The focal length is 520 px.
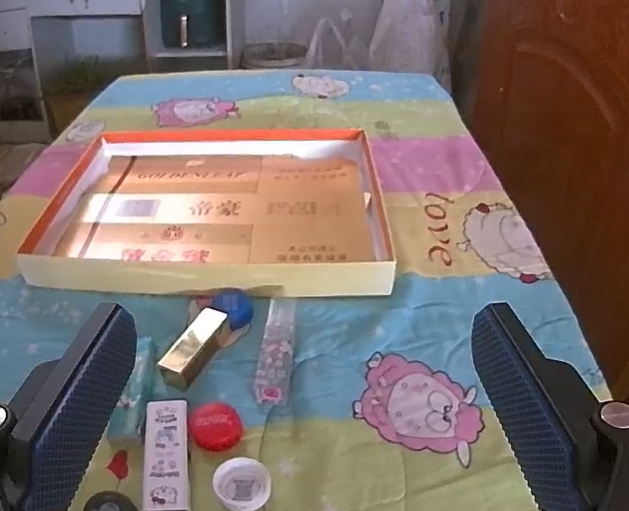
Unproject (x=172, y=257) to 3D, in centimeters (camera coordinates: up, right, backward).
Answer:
(-0.4, -11.8, -42.2)

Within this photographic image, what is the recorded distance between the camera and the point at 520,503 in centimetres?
25.2

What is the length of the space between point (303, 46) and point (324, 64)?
0.762 metres

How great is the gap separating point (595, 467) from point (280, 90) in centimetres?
72.4

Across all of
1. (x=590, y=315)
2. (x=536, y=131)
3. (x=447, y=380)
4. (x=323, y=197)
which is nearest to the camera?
(x=447, y=380)

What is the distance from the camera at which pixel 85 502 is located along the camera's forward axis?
0.250 metres

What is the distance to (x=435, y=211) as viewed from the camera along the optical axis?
483 mm

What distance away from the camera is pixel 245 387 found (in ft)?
1.061

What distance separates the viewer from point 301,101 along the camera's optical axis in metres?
0.695

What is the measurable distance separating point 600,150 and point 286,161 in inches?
19.77

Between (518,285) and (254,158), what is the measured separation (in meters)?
0.310

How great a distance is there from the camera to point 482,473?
0.888 ft

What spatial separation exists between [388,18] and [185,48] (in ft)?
2.598

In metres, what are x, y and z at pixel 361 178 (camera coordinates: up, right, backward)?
(0.078, 0.047, -0.517)

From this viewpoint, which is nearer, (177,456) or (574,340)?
(177,456)

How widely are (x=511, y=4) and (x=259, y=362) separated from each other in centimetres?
98.7

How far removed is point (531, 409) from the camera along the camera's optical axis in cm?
8.7

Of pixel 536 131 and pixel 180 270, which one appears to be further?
pixel 536 131

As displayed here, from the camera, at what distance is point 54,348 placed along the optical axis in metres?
0.337

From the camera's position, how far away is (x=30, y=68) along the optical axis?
6.056 feet

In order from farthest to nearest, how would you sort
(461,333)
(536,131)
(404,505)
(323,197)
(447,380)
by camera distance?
1. (536,131)
2. (323,197)
3. (461,333)
4. (447,380)
5. (404,505)

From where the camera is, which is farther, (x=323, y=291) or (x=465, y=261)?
(x=465, y=261)

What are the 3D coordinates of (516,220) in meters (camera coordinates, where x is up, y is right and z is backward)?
(0.029, 0.194, -0.472)
